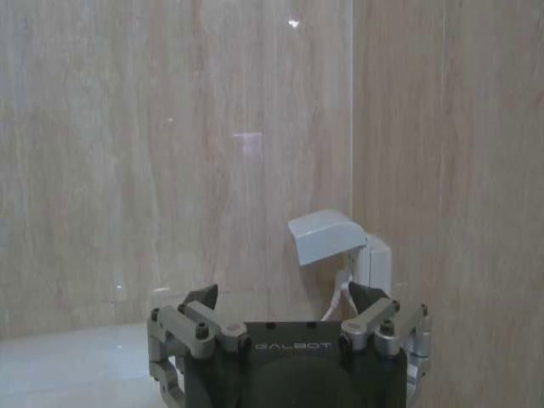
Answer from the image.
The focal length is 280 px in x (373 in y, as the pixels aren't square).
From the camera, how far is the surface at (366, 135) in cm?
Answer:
51.0cm.
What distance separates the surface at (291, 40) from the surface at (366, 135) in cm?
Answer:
19.0cm.
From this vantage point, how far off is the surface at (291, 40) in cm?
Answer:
50.1cm.
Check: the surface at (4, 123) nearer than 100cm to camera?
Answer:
Yes.
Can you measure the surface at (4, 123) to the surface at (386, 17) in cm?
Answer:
66.0cm.
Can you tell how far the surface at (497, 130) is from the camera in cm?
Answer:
27.5cm.
